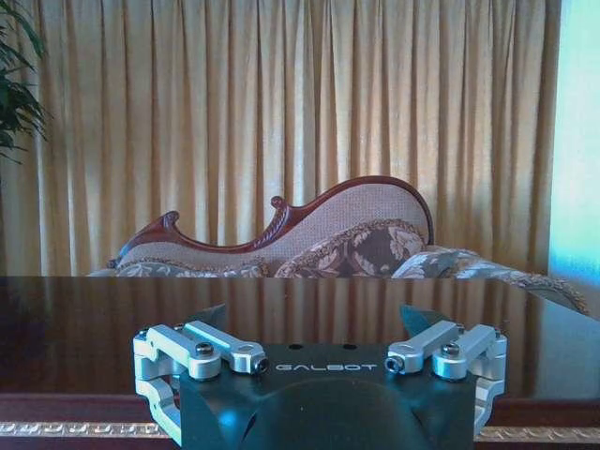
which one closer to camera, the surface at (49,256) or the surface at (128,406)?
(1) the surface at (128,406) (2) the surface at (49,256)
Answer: 1
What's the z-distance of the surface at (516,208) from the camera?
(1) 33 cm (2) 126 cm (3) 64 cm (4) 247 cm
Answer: 4
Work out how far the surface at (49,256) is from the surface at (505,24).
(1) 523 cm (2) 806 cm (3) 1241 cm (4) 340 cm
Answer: 4
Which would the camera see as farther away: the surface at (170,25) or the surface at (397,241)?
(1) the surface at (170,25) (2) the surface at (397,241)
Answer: 1
